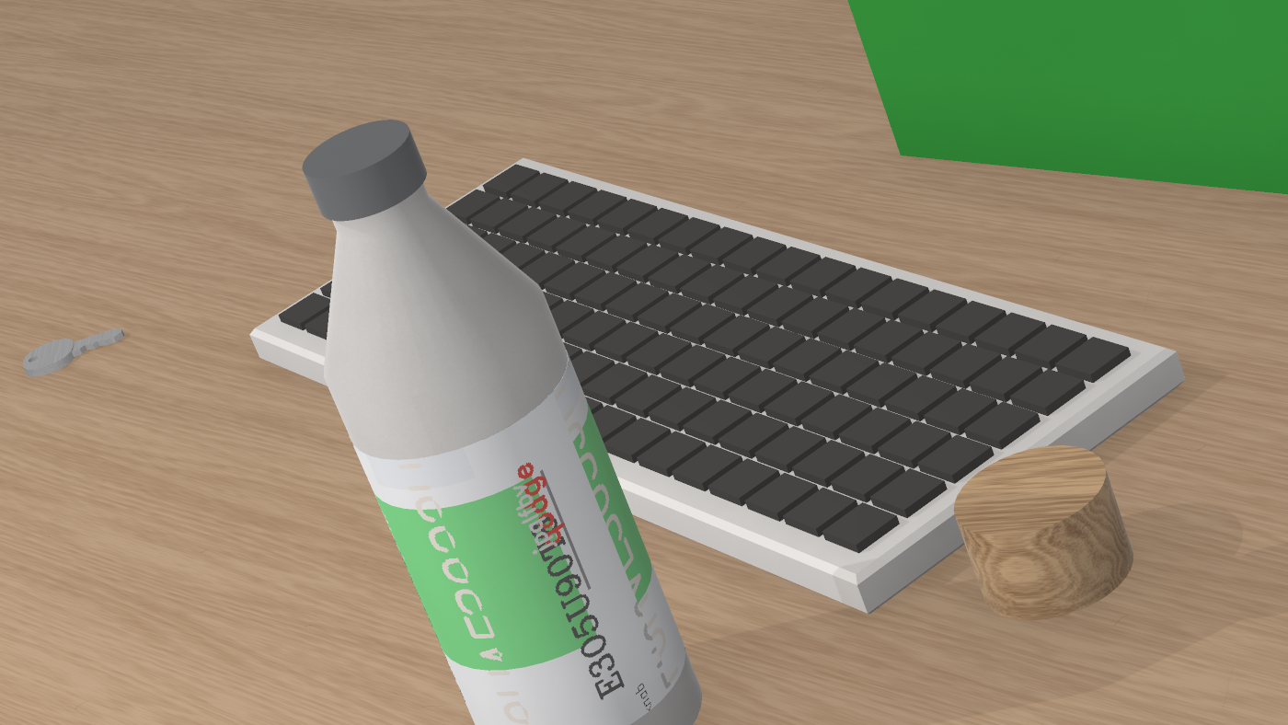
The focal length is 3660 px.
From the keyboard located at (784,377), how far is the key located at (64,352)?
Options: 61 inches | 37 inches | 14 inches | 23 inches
14 inches

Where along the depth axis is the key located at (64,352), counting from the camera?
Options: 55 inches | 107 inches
55 inches

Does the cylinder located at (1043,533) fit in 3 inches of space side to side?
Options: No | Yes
Yes

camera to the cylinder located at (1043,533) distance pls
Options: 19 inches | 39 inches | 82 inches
39 inches

